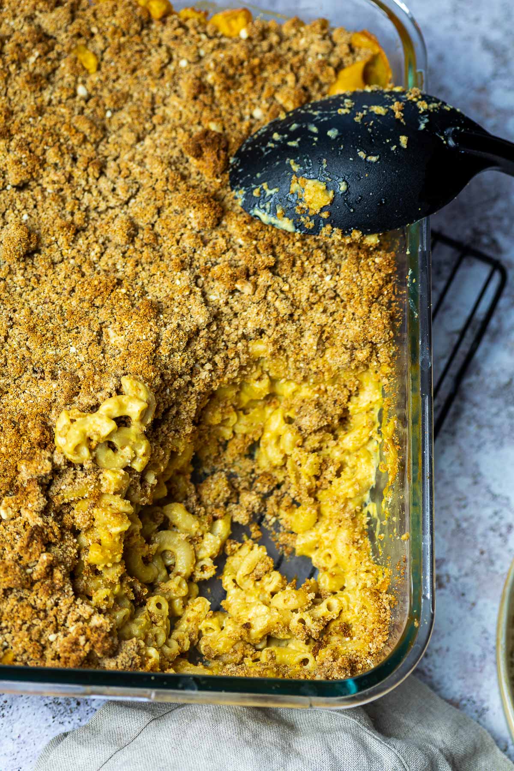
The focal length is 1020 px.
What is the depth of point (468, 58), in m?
0.516
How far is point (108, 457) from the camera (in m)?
0.384
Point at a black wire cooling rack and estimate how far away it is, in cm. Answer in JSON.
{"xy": [459, 313], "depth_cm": 50.5}
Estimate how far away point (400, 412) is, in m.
0.412
